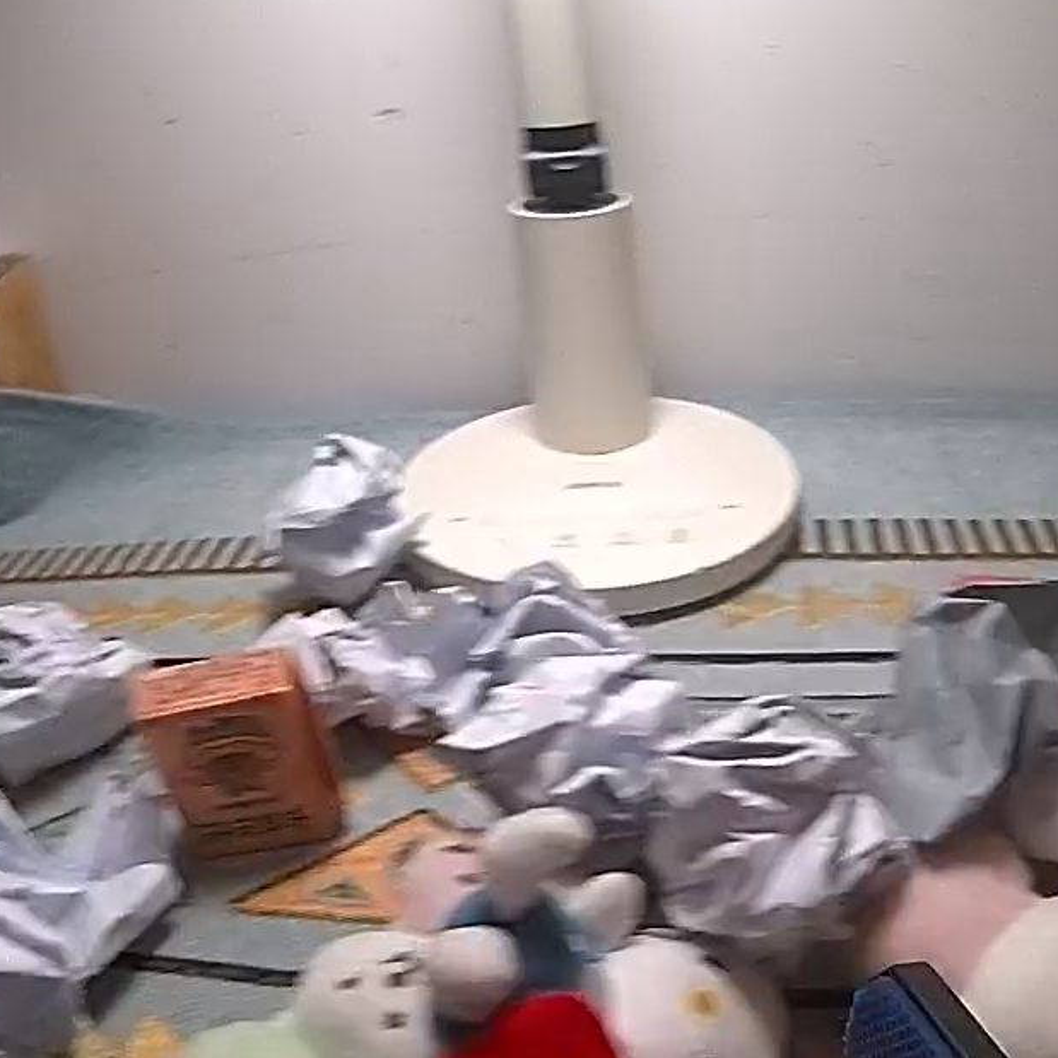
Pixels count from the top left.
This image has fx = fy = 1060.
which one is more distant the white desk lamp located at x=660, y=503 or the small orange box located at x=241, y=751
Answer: the white desk lamp
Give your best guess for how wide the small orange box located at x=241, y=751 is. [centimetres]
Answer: 4.4 cm
